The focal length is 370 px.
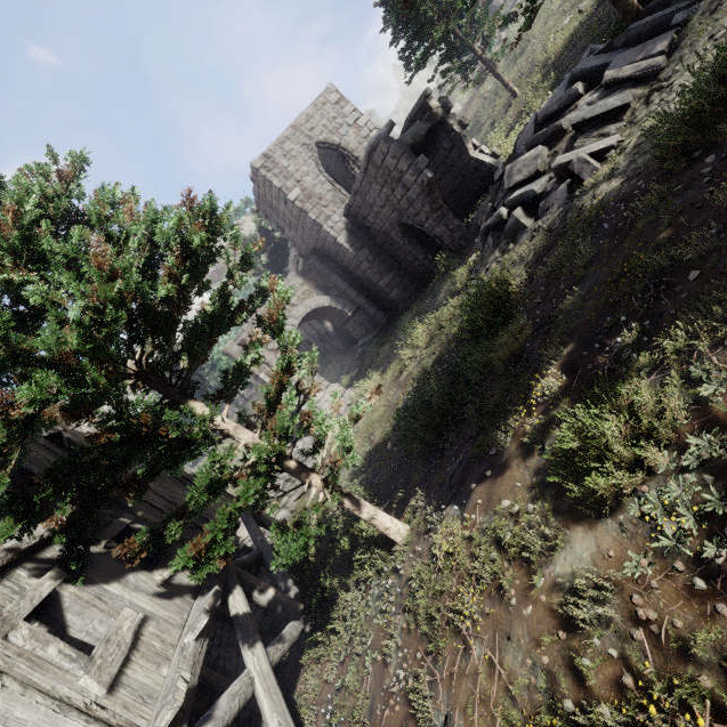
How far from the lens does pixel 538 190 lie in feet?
29.0

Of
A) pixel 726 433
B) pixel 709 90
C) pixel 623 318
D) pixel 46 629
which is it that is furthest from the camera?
pixel 46 629

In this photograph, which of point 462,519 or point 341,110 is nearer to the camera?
point 462,519

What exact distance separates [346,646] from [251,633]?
6.27 ft

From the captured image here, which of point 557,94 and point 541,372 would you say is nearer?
point 541,372

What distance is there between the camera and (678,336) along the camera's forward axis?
3.79 meters

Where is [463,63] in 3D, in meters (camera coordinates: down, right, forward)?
(-14.27, 4.77, 17.39)

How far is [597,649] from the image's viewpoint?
305 centimetres

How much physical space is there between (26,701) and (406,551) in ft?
16.9

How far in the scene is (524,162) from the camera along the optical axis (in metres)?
9.55

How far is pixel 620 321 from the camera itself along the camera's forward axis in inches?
178

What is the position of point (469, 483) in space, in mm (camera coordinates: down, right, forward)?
(1930, 1710, 5887)

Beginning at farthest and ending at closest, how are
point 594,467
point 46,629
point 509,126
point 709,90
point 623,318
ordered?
point 509,126 > point 46,629 > point 709,90 > point 623,318 > point 594,467

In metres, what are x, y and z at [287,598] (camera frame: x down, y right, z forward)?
(5.43, -1.77, 8.44)

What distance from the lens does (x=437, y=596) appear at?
512 cm

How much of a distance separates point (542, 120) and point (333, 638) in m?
13.7

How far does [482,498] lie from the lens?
5.31 meters

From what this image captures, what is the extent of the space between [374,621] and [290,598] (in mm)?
2842

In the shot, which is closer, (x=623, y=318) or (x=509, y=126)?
(x=623, y=318)

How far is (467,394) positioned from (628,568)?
466cm

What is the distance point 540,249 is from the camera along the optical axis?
7.81m

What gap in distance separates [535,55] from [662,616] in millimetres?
24230

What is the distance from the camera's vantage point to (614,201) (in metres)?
6.20
